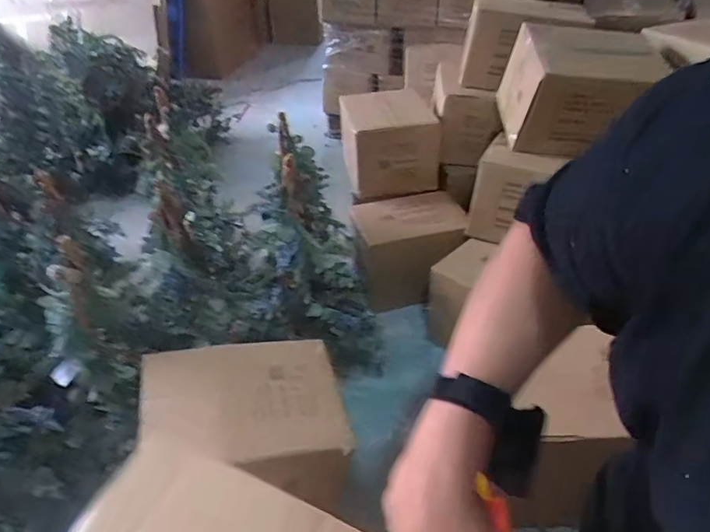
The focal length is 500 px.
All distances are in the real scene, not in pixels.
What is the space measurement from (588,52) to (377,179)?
26.15 inches

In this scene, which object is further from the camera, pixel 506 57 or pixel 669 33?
pixel 506 57

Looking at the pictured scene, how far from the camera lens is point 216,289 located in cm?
123.7

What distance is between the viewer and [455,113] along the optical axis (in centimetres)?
149.9

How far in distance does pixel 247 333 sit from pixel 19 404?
1.861ft

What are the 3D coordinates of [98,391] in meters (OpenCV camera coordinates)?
(-0.500, 0.245, 0.960)

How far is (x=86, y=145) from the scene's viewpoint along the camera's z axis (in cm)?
208.1

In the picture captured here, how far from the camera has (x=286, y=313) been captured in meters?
1.28

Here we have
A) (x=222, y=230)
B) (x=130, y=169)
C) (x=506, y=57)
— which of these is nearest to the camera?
(x=506, y=57)

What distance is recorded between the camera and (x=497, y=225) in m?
1.35

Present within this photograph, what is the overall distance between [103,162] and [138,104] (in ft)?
0.94

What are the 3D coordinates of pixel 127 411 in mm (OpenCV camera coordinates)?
(-475, 303, 1028)

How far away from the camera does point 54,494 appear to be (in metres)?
1.00

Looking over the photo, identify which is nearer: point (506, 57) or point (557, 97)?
point (557, 97)

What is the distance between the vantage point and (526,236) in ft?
1.40

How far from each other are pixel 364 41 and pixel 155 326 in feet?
5.02

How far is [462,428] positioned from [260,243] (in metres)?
0.88

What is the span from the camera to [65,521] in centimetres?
101.3

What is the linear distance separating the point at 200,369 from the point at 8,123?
1952mm

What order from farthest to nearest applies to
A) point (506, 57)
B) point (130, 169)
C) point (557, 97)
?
point (130, 169) > point (506, 57) > point (557, 97)

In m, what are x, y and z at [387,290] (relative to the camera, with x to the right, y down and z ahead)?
(0.098, 0.075, 1.520)

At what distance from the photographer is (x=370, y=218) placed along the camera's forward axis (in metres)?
1.51

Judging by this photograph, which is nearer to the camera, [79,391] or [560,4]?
[79,391]
